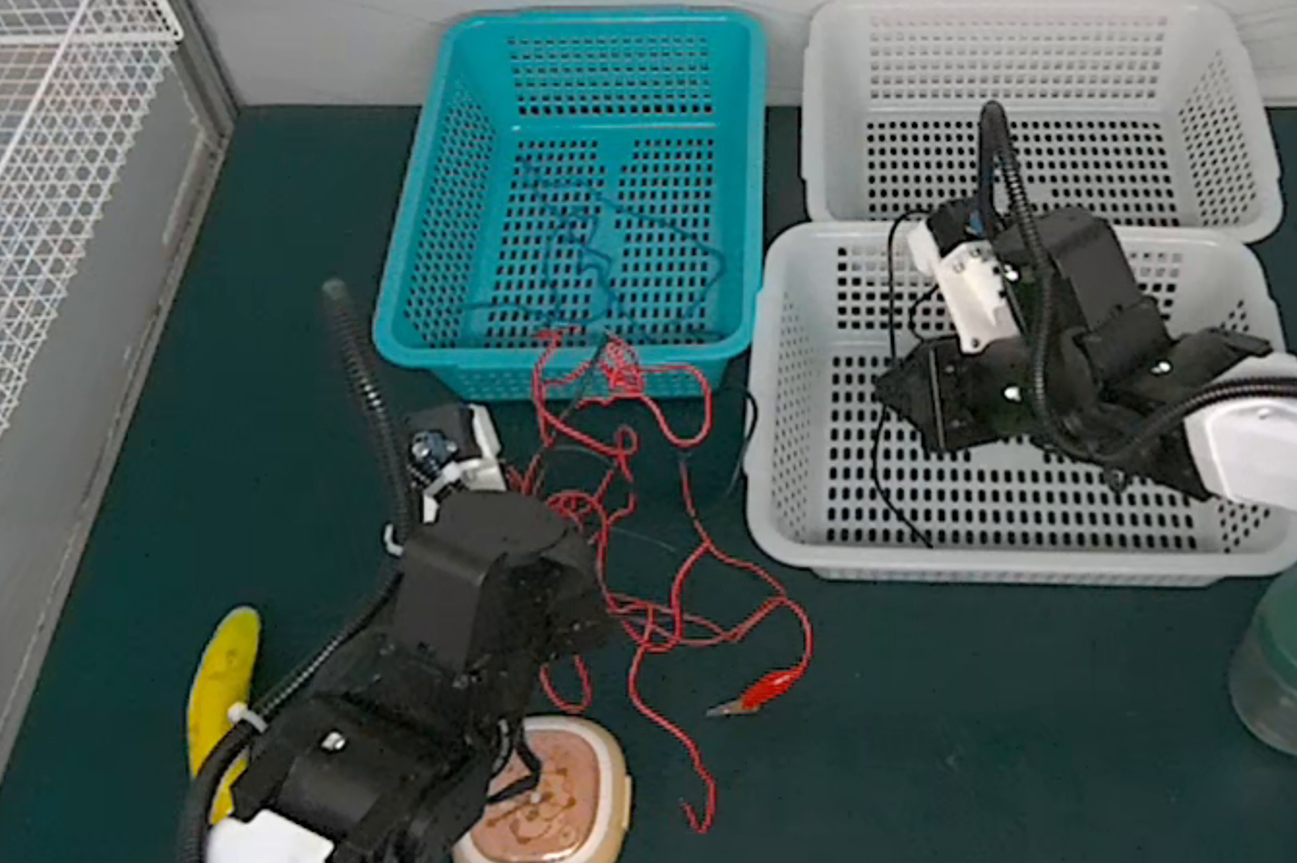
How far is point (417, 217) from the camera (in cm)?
103.5
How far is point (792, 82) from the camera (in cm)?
112.6
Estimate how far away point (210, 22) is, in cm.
119.8
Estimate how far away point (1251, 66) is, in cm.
114.4
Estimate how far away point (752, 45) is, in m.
1.16
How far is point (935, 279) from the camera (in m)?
0.86
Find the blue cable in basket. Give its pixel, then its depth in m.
(628, 260), 1.134 m
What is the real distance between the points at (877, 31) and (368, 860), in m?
0.81
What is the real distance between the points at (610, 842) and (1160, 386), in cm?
42.1
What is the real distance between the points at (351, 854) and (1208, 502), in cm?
40.9
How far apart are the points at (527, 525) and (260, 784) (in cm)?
14.5
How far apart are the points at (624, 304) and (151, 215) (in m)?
0.42
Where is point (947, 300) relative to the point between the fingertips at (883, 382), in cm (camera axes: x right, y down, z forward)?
3.7, -5.7, -7.8
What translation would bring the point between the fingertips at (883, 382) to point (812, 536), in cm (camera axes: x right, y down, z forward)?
-4.8, 10.9, 3.6
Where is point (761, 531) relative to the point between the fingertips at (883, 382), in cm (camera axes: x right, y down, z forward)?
-7.7, 8.7, -5.4
